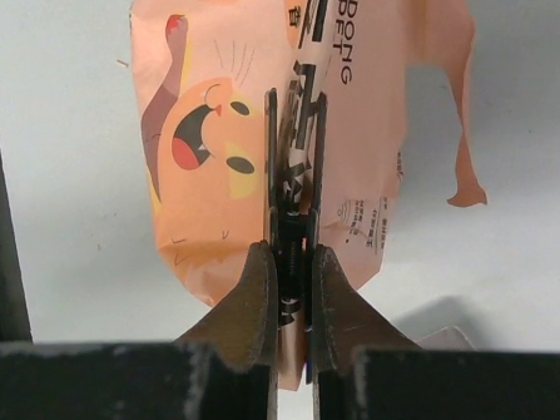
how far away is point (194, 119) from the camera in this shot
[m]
0.220 m

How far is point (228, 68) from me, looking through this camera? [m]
0.205 m

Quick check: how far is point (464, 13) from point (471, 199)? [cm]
13.7 cm

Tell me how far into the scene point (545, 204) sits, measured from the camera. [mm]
316 mm

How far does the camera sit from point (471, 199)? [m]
0.317 m

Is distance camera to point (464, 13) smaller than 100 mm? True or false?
false

